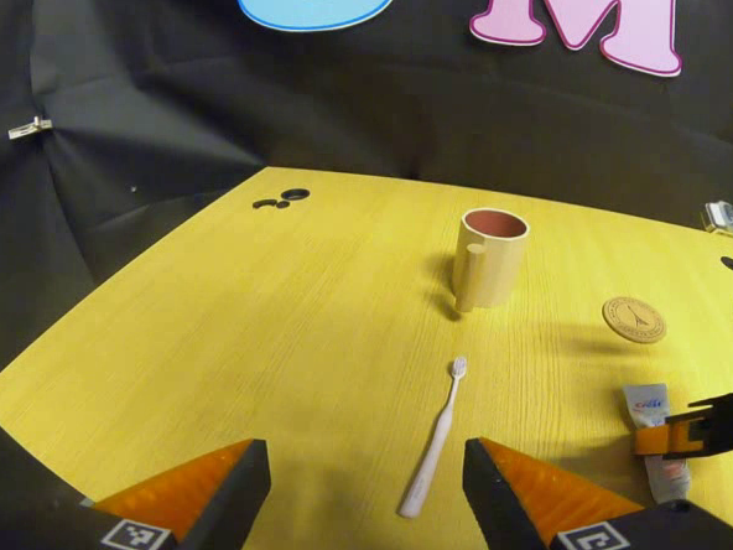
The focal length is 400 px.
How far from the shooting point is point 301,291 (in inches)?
18.67

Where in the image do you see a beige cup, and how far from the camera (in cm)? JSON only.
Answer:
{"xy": [490, 257], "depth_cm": 41.2}

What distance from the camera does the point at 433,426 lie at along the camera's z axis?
314mm

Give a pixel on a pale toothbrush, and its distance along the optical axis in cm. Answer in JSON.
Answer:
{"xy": [441, 430], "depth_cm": 30.4}

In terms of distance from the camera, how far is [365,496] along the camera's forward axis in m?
0.258

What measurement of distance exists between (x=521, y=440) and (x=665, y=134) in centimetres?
63.1

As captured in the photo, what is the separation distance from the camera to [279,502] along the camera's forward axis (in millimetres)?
250

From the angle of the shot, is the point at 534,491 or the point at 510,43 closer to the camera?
the point at 534,491

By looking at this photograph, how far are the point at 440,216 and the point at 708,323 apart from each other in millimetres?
480

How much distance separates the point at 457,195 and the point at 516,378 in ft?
1.540

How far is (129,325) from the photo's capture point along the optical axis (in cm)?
40.5

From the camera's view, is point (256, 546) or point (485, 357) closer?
point (256, 546)

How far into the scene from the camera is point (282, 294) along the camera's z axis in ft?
1.537

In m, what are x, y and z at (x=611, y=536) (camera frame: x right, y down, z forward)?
(0.059, 0.072, 0.061)

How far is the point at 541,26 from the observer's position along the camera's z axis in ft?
1.466

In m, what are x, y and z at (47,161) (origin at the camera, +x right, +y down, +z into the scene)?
(-0.628, -0.251, 0.562)

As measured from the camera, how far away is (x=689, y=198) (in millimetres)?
585

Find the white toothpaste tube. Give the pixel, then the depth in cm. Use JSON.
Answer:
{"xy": [645, 399], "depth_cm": 31.1}

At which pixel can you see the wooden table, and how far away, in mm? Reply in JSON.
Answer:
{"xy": [274, 337], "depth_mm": 406}

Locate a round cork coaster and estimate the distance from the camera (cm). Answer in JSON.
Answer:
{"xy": [634, 320], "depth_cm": 42.0}

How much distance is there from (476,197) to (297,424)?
573 mm

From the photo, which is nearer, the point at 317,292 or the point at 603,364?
the point at 603,364
